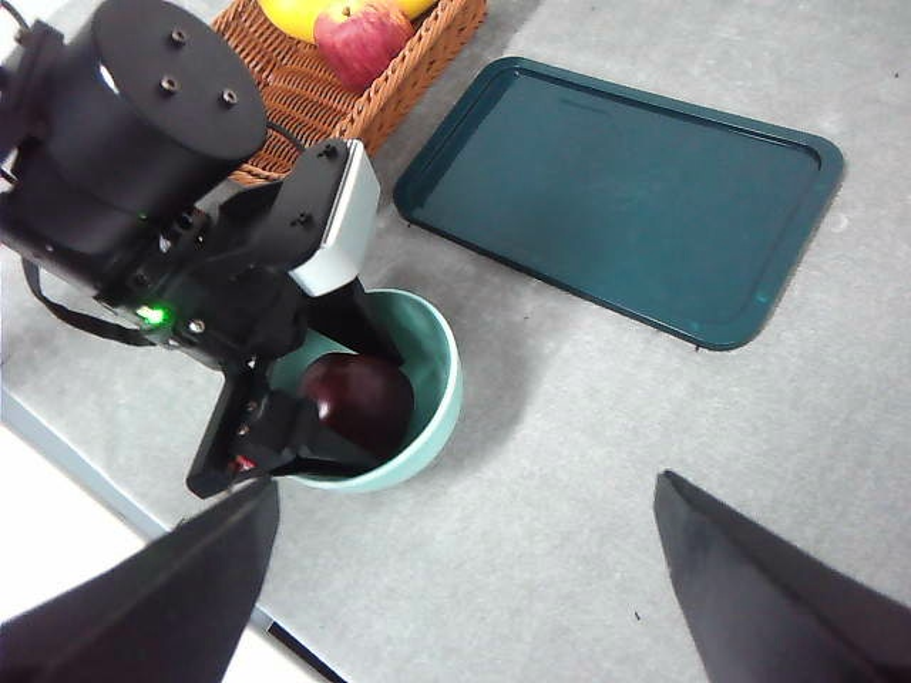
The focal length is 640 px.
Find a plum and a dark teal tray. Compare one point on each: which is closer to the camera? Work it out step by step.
Plum: pixel (357, 400), depth ~ 32.4 cm
Dark teal tray: pixel (627, 192), depth ~ 43.1 cm
Depths: 32.4 < 43.1
Closer to the camera: plum
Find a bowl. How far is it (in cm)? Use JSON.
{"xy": [437, 357], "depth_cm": 36.9}
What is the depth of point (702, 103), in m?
0.453
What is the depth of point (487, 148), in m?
0.479
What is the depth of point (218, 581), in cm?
9.8
